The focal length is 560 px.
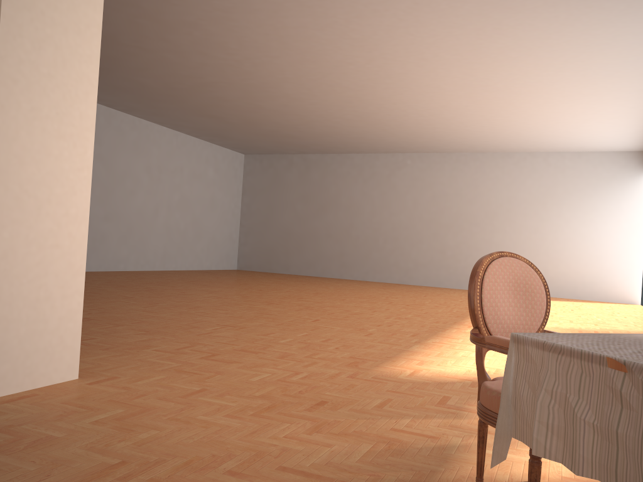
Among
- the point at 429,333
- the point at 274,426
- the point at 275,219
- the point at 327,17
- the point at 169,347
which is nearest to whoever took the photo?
the point at 274,426

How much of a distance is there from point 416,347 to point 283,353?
1454 millimetres

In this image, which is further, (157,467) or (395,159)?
(395,159)

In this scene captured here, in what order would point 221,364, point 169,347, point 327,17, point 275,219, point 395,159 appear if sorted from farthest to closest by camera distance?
point 275,219 → point 395,159 → point 327,17 → point 169,347 → point 221,364

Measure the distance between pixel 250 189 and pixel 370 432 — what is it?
55.4 feet

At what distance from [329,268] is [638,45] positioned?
11.5 meters

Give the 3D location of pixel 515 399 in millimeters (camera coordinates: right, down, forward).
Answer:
(565, 443, 1624)

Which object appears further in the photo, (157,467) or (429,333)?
(429,333)

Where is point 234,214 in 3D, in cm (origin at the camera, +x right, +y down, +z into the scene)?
(-296, -112, 1896)

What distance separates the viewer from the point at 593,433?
53.7 inches

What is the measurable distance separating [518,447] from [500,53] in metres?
7.09

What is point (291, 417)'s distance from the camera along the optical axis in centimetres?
291

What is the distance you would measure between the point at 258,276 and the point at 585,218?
9.11m

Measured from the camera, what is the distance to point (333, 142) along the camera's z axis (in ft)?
52.6

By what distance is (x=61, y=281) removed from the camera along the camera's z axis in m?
3.25

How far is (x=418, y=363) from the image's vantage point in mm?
4599

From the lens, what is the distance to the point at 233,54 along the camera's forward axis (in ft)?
30.2

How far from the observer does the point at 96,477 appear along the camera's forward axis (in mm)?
2036

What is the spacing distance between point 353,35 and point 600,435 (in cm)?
755

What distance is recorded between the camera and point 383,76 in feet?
32.1

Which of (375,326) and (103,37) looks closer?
(375,326)

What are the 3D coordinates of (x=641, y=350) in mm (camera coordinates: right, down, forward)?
(843, 271, 1467)

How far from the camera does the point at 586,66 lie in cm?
867
